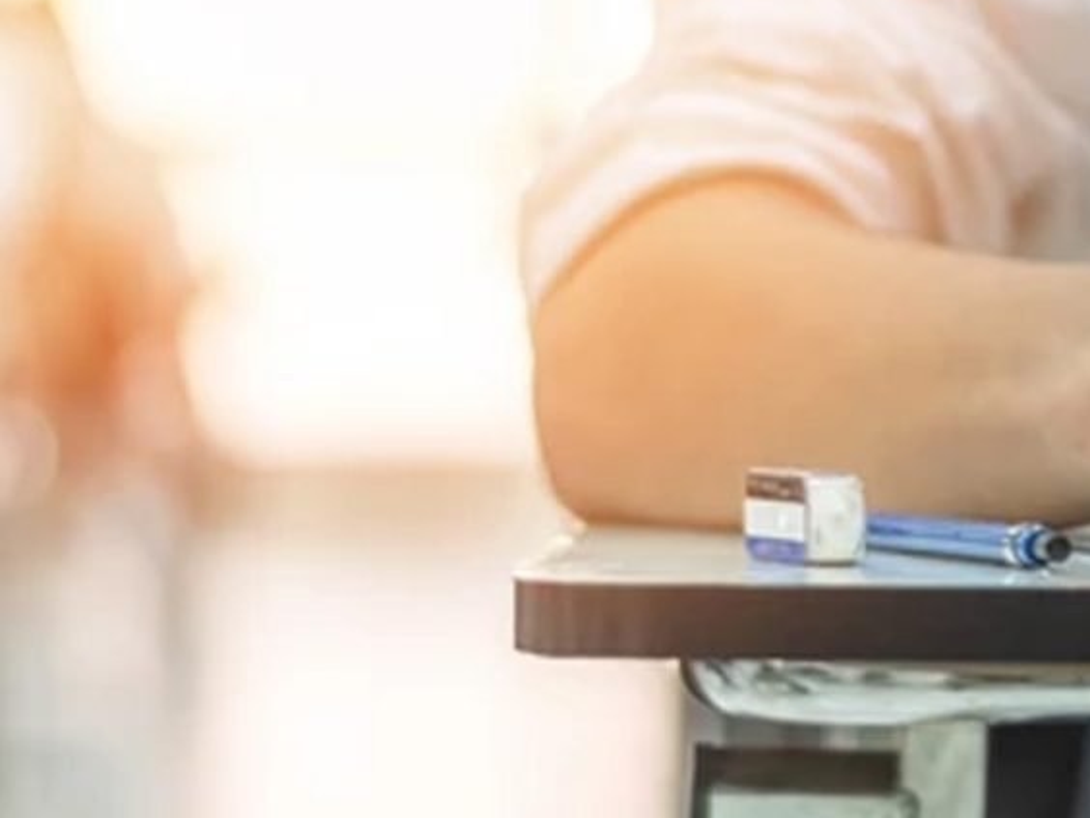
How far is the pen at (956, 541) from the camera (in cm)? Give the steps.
Edge pixels: (866, 534), (1072, 549)
Physical size parallel to the image plane ≈ 3.4 cm
Size in the image = √((1072 − 866)² + (549 − 534)²) = 207 px
Focal length ≈ 6310 px
Distance from the camera = focal length × physical size ÷ size in the image = 6310 × 3.4 ÷ 207 = 103.6 cm
